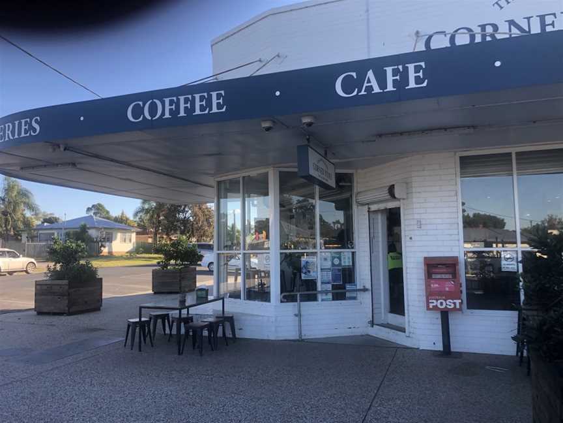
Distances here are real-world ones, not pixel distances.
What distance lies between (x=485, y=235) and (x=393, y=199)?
1.54 m

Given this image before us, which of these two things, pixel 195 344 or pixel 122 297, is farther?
pixel 122 297

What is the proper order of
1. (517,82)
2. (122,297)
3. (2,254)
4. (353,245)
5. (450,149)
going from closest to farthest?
(517,82), (450,149), (353,245), (122,297), (2,254)

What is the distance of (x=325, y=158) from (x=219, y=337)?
3.84 meters

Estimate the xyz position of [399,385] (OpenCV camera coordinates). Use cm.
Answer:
(140, 206, 505)

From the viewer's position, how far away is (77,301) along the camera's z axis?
10562mm

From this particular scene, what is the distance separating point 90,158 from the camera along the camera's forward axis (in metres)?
7.10

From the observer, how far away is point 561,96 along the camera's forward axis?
440 cm

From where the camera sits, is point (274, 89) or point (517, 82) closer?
point (517, 82)

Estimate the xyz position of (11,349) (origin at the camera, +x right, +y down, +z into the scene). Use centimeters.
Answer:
(-448, 229, 707)

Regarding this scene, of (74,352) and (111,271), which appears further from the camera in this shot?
(111,271)

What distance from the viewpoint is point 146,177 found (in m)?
8.88

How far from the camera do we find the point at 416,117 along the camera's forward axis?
5.11 m

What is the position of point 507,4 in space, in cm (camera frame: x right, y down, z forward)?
(358, -327, 675)

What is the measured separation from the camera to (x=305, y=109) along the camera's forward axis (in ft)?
15.8

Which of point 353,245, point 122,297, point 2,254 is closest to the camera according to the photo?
point 353,245

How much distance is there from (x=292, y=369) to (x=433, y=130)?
3.68 metres

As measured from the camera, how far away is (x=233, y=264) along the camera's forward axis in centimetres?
834

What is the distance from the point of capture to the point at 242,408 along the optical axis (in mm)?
4430

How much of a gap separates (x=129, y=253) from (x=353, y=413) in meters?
47.1

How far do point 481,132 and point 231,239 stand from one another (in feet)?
16.0

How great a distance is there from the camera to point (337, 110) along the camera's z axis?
15.8ft

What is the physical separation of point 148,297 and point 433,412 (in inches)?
432
